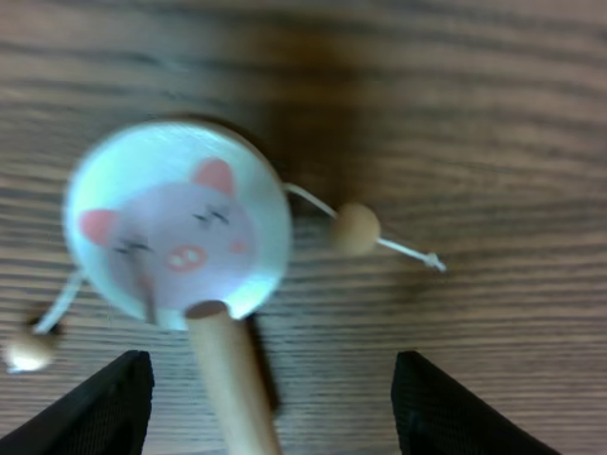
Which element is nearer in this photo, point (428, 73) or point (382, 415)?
point (428, 73)

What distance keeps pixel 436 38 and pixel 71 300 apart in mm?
109

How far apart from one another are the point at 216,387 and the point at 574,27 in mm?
113

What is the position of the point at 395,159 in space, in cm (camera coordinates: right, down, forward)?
(2.1, -1.6, 9.7)

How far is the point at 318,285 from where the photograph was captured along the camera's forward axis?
0.360 ft

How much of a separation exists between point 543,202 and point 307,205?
0.058 m

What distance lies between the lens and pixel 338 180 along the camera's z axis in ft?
0.320

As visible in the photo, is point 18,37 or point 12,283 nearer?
point 18,37

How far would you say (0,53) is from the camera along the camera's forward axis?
3.10 inches

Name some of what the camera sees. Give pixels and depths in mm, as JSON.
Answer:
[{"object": "pig-faced pellet drum", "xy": [175, 228], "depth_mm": 88}, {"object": "wooden table", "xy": [522, 114], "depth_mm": 95}]

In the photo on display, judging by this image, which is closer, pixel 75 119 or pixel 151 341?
pixel 75 119

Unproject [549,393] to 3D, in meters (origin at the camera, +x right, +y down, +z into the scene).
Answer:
(0.076, 0.052, 0.134)

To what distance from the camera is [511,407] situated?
13.6 cm

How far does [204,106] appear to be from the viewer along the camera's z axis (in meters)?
0.087

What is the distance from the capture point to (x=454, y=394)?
0.073 m

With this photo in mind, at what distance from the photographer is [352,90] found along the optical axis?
89 millimetres

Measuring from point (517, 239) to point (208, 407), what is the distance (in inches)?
3.97

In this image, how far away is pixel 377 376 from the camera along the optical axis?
12.5 cm
